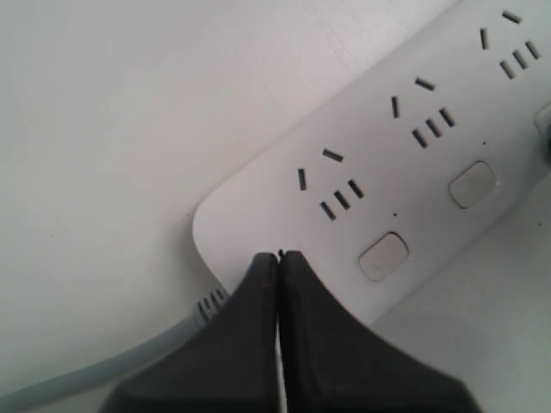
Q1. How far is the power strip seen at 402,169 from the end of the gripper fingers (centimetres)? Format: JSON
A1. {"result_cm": 6.7}

